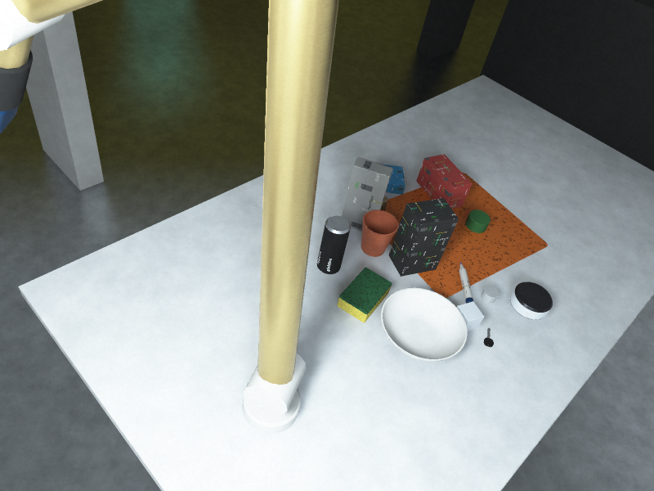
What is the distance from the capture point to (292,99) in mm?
488

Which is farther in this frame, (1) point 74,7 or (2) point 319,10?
(1) point 74,7

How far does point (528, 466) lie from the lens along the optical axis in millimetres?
1645

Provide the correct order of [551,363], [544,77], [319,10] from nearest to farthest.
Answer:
[319,10], [551,363], [544,77]

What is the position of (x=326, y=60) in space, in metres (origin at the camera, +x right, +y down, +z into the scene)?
(0.000, -0.162, 0.475)

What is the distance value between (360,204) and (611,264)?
2.159 feet

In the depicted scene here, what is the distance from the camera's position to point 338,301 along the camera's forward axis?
1.11 m

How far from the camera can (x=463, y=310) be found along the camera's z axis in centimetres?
111.8

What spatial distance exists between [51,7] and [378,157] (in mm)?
1074

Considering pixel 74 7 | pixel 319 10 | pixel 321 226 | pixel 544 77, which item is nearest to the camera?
pixel 319 10

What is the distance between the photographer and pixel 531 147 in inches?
65.67

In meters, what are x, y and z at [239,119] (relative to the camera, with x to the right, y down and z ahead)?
(-0.433, -0.622, 2.664)

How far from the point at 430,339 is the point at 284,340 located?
44.3 centimetres

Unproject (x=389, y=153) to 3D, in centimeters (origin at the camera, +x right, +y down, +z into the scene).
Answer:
(17.7, -26.1, 153.3)

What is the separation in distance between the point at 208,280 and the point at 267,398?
0.36 meters

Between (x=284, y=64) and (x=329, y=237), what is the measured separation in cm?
65.4

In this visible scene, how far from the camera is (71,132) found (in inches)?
77.60

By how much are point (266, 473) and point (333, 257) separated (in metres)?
0.45

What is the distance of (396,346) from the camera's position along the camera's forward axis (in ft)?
3.39

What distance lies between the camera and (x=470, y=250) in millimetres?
1306

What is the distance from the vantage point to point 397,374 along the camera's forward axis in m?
1.04
